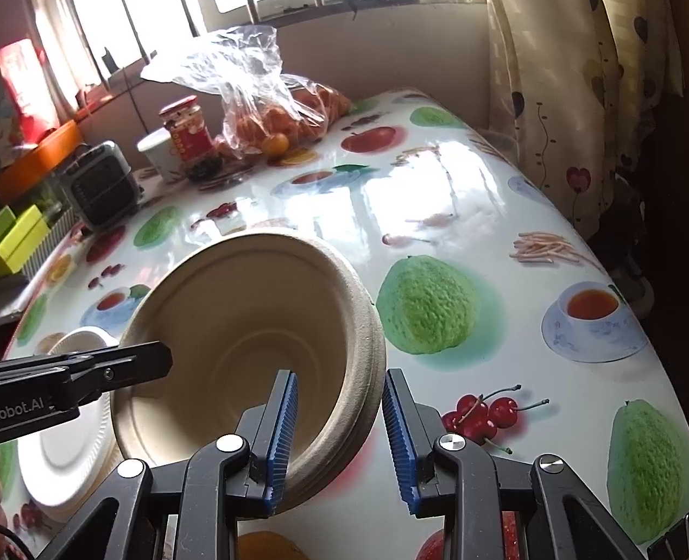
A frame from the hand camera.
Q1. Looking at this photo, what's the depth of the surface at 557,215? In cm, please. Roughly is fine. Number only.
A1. 26

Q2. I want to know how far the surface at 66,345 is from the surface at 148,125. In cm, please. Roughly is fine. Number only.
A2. 65

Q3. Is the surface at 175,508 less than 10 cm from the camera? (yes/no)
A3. Yes.

